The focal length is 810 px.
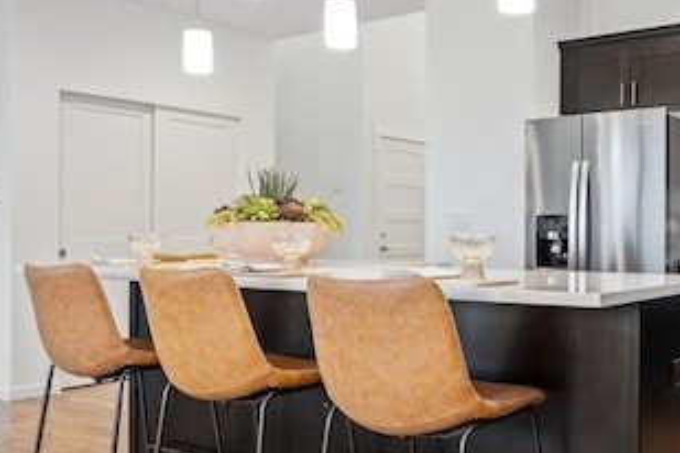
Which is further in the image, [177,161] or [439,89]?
[177,161]

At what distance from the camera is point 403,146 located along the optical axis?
826 cm

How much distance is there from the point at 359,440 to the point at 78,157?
161 inches

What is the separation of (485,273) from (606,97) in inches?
119

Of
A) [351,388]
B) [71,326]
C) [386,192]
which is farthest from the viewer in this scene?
[386,192]

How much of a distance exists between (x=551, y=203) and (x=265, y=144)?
3.11 meters

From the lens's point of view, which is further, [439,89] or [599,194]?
[439,89]

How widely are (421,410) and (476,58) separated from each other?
3.97 m

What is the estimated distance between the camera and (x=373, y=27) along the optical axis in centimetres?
801

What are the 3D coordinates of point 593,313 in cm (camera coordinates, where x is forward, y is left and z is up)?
(207, -67, -23)

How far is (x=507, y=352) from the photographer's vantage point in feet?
7.49

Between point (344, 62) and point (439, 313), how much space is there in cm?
646

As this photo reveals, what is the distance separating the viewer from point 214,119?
6944 millimetres

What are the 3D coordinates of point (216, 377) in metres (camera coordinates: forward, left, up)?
(2.39, 0.34, -0.43)

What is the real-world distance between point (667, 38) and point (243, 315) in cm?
368

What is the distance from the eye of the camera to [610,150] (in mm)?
4569

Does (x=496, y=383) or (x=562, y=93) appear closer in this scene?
(x=496, y=383)

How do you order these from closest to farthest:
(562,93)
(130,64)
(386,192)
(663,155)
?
(663,155) < (562,93) < (130,64) < (386,192)

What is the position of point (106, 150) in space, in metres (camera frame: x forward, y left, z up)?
(6.24, 1.64, 0.54)

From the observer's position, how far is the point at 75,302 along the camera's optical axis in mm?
2868

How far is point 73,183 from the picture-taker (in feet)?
19.9

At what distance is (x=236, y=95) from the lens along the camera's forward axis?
7087mm

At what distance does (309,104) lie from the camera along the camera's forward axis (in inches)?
330
